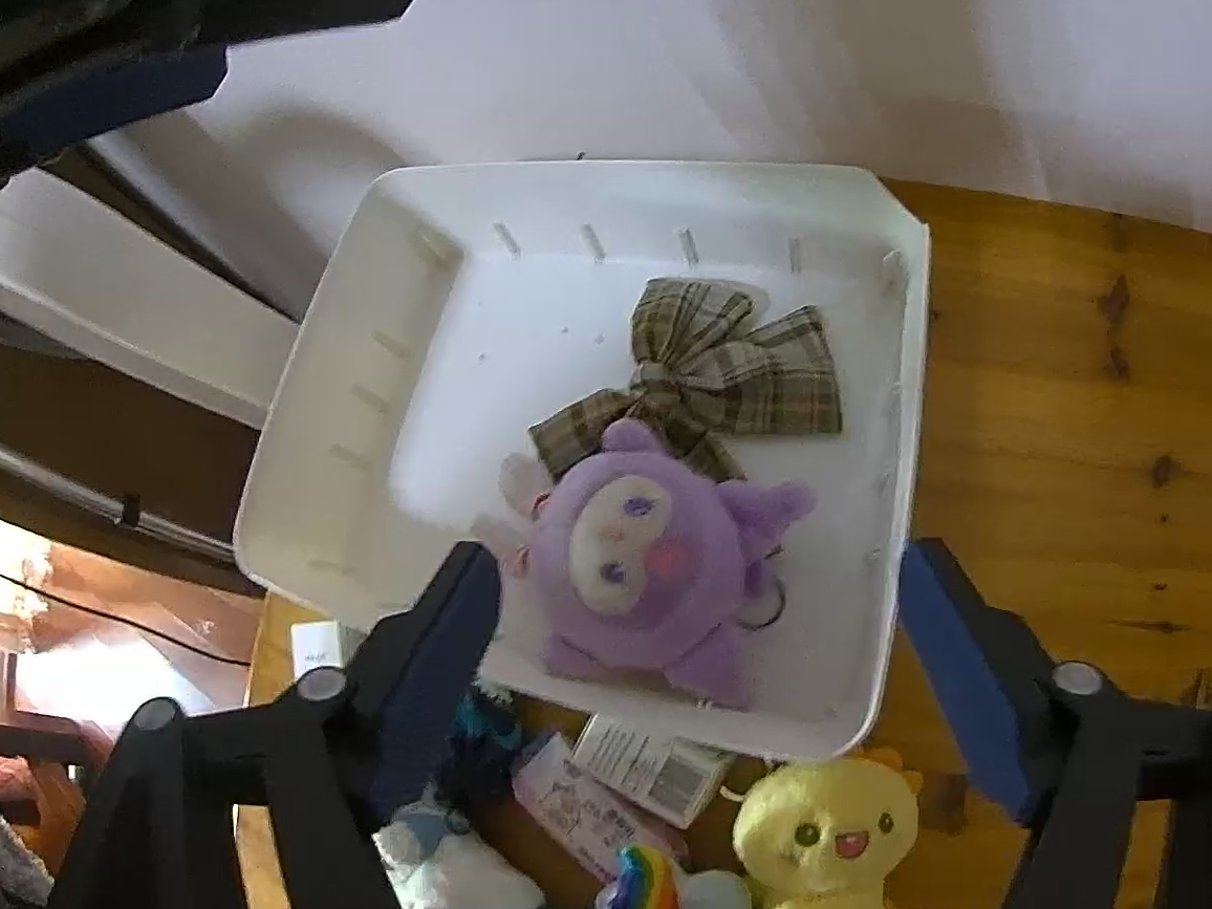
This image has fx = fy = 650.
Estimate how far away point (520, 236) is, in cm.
39.1
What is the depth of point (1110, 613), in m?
0.248
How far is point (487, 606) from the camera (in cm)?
10.4
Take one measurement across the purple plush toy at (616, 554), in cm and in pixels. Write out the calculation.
Real size: about 9.7 cm
Endpoints: (532, 527), (753, 598)
Apparent size = sqrt((753 - 532)^2 + (598 - 527)^2) = 232 px
